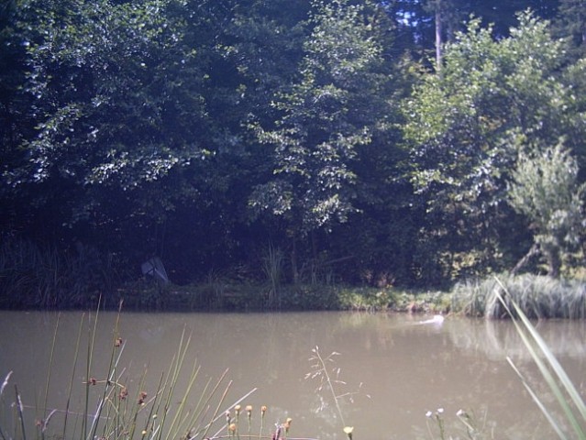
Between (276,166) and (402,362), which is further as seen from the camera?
(276,166)

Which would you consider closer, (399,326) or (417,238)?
(399,326)

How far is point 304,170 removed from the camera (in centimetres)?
1356

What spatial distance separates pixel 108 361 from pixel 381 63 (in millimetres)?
9665

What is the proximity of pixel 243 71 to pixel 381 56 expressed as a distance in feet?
14.9

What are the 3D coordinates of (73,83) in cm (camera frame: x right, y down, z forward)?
(-395, -245, 1259)

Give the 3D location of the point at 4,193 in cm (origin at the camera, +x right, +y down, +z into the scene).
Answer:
(-508, -46, 1230)

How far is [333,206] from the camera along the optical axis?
13086mm

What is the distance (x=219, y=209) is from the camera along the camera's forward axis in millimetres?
14570

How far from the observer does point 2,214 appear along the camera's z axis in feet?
43.6

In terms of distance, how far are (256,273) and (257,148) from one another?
8.88 ft

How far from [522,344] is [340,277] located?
570 cm

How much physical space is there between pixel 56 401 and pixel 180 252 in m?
9.10

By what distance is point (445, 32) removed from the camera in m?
22.9

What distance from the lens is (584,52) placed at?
16.9 meters

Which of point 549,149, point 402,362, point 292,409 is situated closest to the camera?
point 292,409

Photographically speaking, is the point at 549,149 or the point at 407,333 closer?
the point at 407,333

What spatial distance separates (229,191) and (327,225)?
7.05 ft

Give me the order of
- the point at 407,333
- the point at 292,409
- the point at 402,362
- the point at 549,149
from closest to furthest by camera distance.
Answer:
1. the point at 292,409
2. the point at 402,362
3. the point at 407,333
4. the point at 549,149

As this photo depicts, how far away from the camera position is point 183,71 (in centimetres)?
1306

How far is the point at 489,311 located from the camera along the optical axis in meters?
11.4

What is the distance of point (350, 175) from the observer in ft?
43.0

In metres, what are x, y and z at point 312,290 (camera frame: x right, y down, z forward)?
(0.36, 1.31, 13.02)
